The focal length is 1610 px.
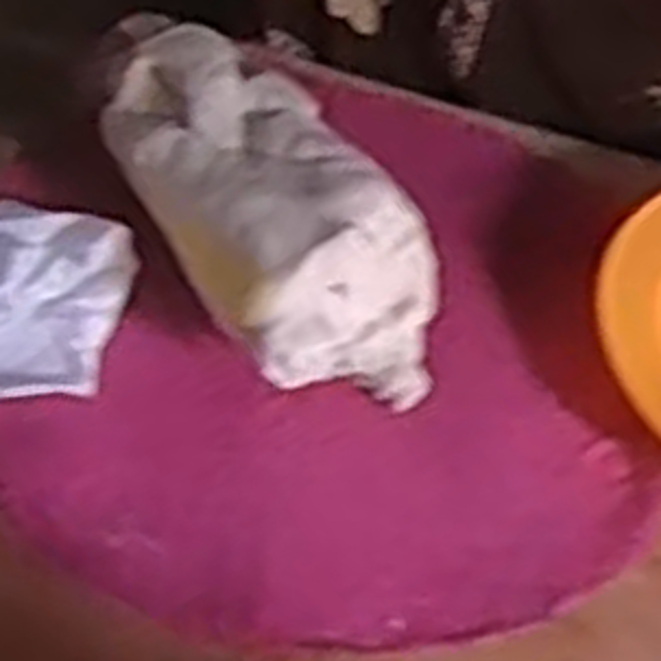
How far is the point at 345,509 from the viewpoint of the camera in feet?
2.34

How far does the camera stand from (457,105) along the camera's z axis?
921 mm

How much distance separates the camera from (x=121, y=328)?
0.76 m

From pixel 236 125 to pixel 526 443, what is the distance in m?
0.20

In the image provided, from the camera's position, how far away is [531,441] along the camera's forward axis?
0.75 metres

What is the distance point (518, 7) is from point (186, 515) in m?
0.35

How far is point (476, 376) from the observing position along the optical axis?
2.517 ft

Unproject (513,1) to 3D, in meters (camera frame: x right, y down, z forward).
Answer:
(0.100, -0.180, 0.876)

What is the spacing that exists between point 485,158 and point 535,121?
53 millimetres

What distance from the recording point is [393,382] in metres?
0.76

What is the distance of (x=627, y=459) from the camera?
756 mm

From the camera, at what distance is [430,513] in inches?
28.31

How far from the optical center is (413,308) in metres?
0.76

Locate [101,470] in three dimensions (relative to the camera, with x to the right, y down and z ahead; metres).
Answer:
(-0.101, 0.061, 0.713)

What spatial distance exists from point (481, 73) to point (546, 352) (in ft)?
0.66

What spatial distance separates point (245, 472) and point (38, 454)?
9.2 cm

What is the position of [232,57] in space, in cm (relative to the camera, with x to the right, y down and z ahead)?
(-4.8, -13.4, 78.7)
